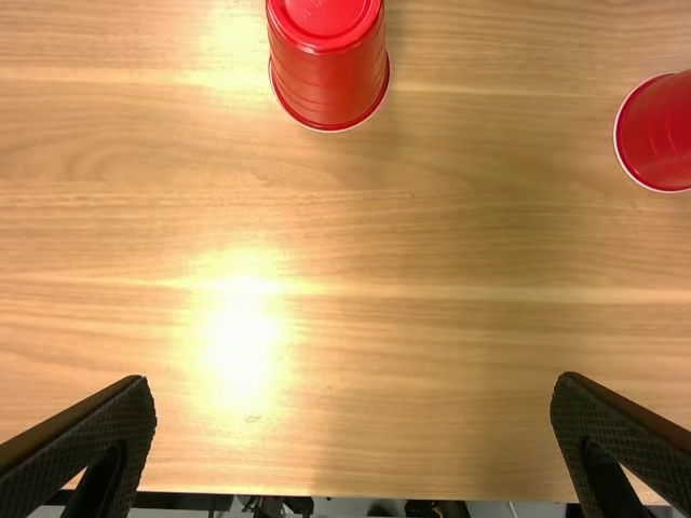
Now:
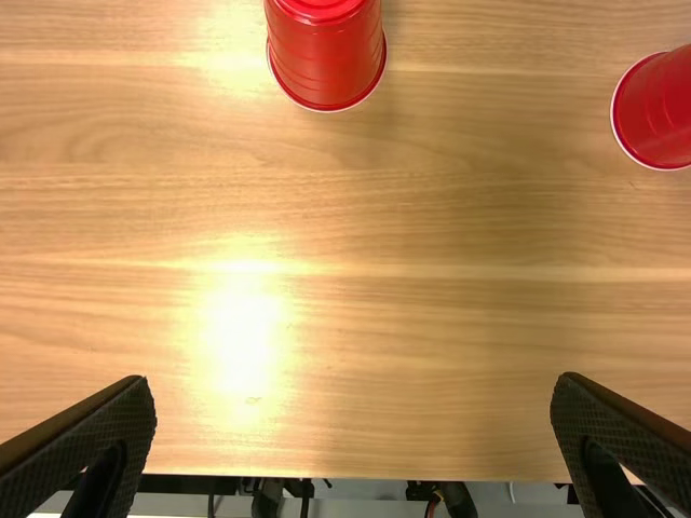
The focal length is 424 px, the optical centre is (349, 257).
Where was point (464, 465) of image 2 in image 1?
[463, 485]
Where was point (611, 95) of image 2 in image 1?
[614, 116]
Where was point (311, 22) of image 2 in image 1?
[314, 51]
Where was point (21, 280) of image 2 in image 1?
[21, 297]
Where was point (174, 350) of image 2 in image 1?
[174, 368]
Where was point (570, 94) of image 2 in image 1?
[573, 115]
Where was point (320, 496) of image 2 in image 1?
[320, 513]
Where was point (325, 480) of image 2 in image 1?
[325, 498]
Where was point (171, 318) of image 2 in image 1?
[171, 337]
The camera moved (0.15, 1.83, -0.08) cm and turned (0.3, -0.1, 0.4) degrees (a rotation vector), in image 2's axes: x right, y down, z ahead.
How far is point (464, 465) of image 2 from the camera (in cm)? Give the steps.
Match in image 1: (463, 485)
Lens distortion: small
With the camera's turn undone = (463, 485) rotated by (-0.3, 0.1, -0.4) degrees = (466, 487)
Disparity in y = 487 − 465 = 22 px
Pixels from centre = 487 − 257 = 230 px
Depth = (focal length × move down − pixels from centre × move ahead) / disparity = (424 × 1.83 − 230 × (-0.08)) / 22 = (775.92 − (-18.4)) / 22 = 794.32 / 22 = 36.1 cm
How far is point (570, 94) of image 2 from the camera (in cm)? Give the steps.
Match in image 1: (573, 115)
Lens distortion: small
With the camera's turn undone = (573, 115) rotated by (-0.3, 0.1, -0.4) degrees = (573, 116)
Disparity in y = 116 − 94 = 22 px
Pixels from centre = 116 − 257 = -141 px
Depth = (focal length × move down − pixels from centre × move ahead) / disparity = (424 × 1.83 − (-141) × (-0.08)) / 22 = (775.92 − 11.28) / 22 = 764.64 / 22 = 34.8 cm
